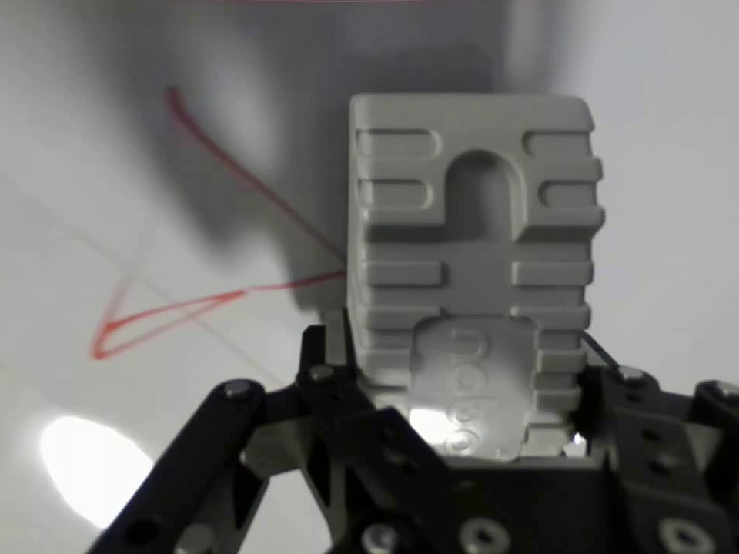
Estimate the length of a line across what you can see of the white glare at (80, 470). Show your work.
True size ~ 2.8 cm
Endpoints: (62, 495), (113, 429)
Size in the image = sqrt((113 - 62)**2 + (495 - 429)**2) = 83 px
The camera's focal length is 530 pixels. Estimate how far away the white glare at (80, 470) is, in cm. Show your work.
Depth = focal length * true size / size in the image = 530 * 2.8 / 83 = 17.9 cm
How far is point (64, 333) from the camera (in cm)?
15.1
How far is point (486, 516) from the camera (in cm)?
7.5
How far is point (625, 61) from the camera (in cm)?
15.5
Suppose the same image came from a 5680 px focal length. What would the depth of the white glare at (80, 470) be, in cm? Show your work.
Depth = focal length * true size / size in the image = 5680 * 2.8 / 83 = 191.6 cm
